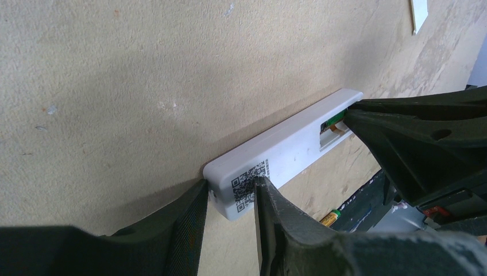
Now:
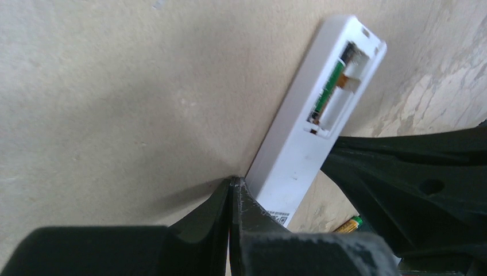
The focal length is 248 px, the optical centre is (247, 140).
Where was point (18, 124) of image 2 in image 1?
[115, 96]
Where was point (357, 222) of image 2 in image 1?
[336, 214]
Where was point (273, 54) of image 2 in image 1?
[292, 61]
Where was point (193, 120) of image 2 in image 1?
[234, 108]
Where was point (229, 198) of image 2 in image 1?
on the gripper
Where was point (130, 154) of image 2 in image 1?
[186, 132]
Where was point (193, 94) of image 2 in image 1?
[237, 86]
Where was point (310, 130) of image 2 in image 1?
moved
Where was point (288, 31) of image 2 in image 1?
[303, 45]
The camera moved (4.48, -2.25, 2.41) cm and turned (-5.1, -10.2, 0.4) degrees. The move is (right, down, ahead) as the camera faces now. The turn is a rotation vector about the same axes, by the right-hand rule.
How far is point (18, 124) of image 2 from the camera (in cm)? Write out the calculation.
In image 1: (115, 96)
Lens distortion: small
With the camera's turn undone = (115, 96) rotated by (5.1, 10.2, -0.4) degrees = (165, 78)
Parallax in x = 165 - 18 = 147 px
Pixels from centre = 165 - 247 = -82 px
Depth = (focal length × move right - pixels from centre × move ahead) / parallax = (248 × 4.48 - (-82) × 2.41) / 147 = (1111.04 - (-197.62)) / 147 = 1308.66 / 147 = 8.9 cm
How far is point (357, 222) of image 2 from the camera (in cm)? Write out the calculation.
In image 1: (336, 214)
Lens distortion: small
With the camera's turn undone = (336, 214) rotated by (5.1, 10.2, -0.4) degrees = (387, 195)
Parallax in x = 387 - 357 = 30 px
Pixels from centre = 387 - 247 = 140 px
Depth = (focal length × move right - pixels from centre × move ahead) / parallax = (248 × 4.48 - 140 × 2.41) / 30 = (1111.04 - 337.4) / 30 = 773.64 / 30 = 25.8 cm
